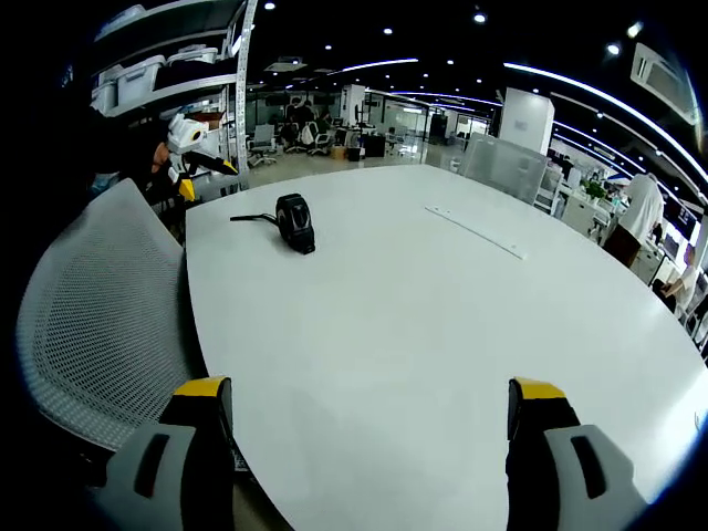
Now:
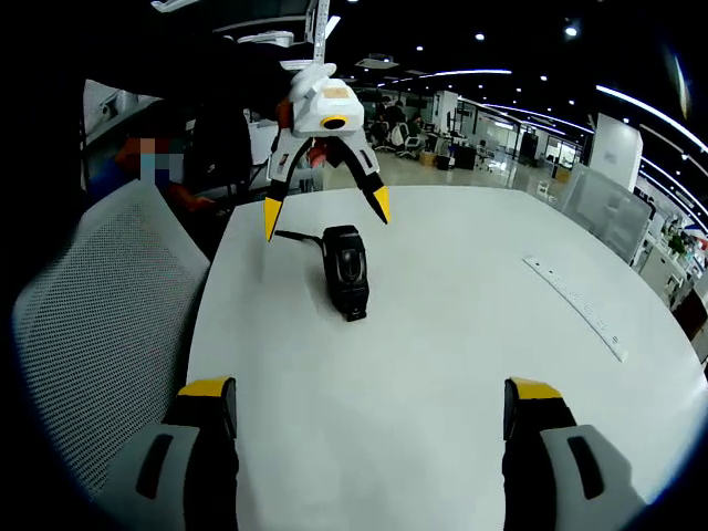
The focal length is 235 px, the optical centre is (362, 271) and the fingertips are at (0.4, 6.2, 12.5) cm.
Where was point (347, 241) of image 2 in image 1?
[296, 201]
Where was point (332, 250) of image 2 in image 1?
[286, 209]
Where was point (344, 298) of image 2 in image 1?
[299, 238]
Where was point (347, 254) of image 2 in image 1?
[298, 207]
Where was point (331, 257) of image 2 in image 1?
[287, 213]
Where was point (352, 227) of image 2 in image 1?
[297, 194]
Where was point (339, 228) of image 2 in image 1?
[288, 196]
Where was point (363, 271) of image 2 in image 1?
[309, 220]
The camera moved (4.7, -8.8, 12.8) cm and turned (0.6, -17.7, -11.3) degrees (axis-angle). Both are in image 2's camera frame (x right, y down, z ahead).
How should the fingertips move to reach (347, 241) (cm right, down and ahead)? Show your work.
Same point in image 1: (296, 201)
Lens distortion: too large to triangulate
Depth ≈ 26.1 cm
Right of the camera = (x - centre x) * depth / focal length = (347 - 362) * 26.1 / 235 = -1.7 cm
Down from the camera = (y - centre y) * depth / focal length = (241 - 271) * 26.1 / 235 = -3.3 cm
Offset = (right, down, depth) - fingertips = (-1.7, -3.3, 26.1) - (0.4, 6.2, 12.5) = (-2.1, -9.5, 13.6) cm
Is that point where the fingertips would close? no
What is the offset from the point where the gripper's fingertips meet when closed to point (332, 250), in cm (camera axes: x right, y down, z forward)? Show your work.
Same point in image 1: (286, 209)
Lens distortion: too large to triangulate
Depth ≈ 25.9 cm
Right of the camera = (x - centre x) * depth / focal length = (332 - 362) * 25.9 / 235 = -3.3 cm
Down from the camera = (y - centre y) * depth / focal length = (250 - 271) * 25.9 / 235 = -2.3 cm
Offset = (right, down, depth) - fingertips = (-3.3, -2.3, 25.9) - (0.4, 6.2, 12.5) = (-3.7, -8.5, 13.4) cm
Is that point where the fingertips would close? no
